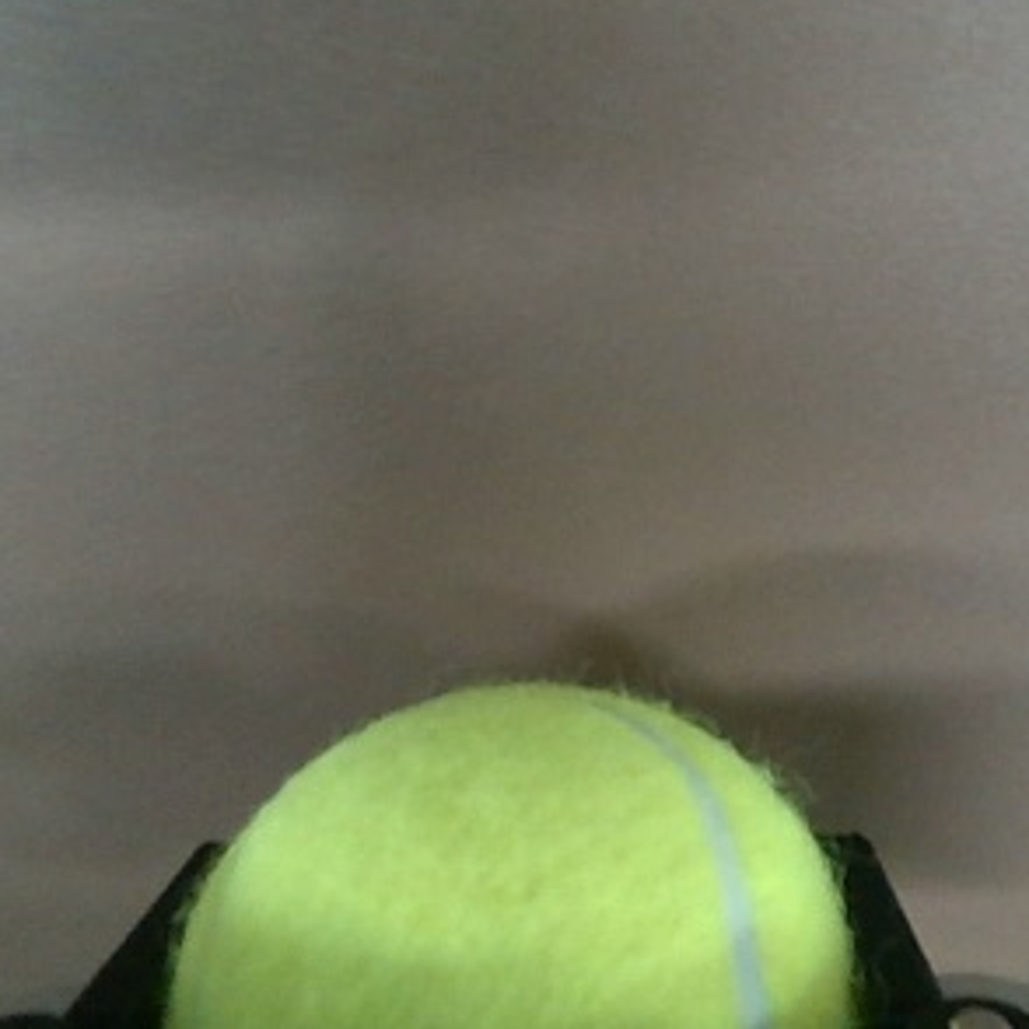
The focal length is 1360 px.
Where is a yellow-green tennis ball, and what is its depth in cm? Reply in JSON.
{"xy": [512, 974], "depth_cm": 10.9}
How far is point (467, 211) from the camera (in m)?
0.139
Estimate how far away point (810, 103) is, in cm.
13.2
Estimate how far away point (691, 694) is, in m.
0.158
